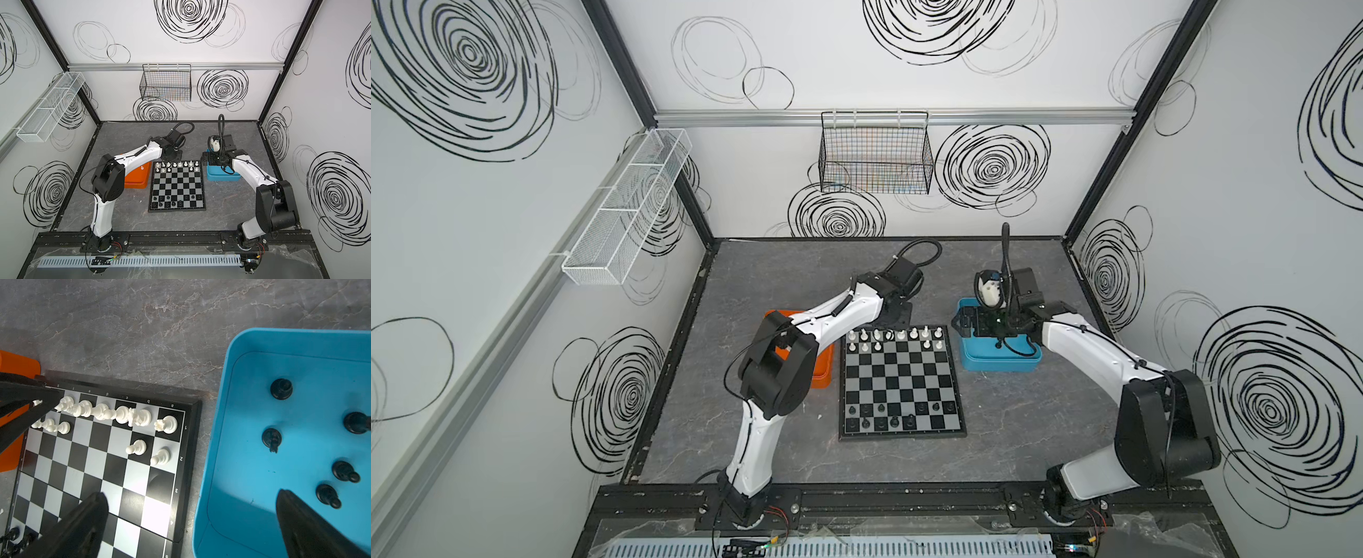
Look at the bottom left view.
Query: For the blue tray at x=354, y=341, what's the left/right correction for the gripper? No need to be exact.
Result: right: 5 in
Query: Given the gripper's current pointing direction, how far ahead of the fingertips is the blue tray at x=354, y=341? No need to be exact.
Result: 3 in
